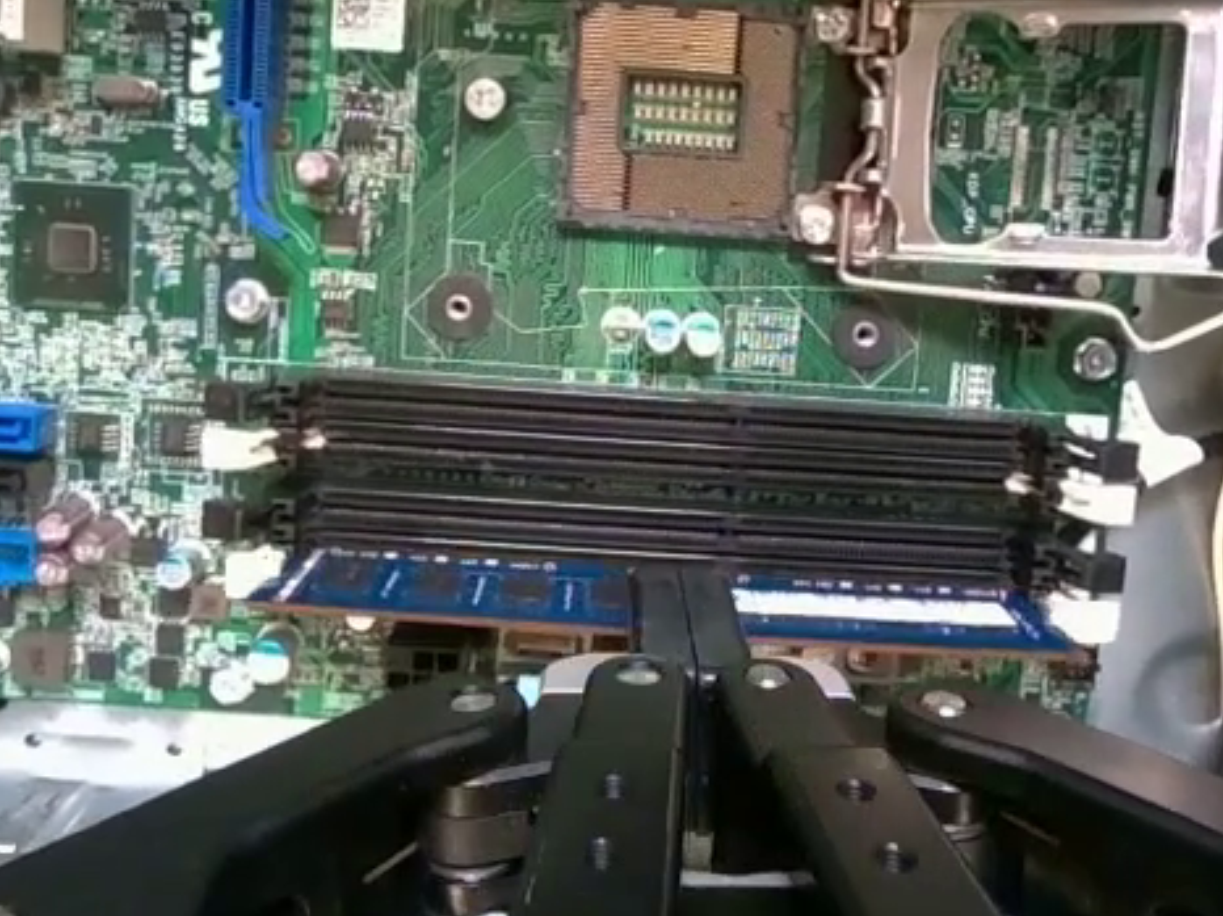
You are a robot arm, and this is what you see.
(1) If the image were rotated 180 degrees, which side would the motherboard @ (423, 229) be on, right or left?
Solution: Right
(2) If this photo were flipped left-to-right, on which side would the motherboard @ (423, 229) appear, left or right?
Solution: Right
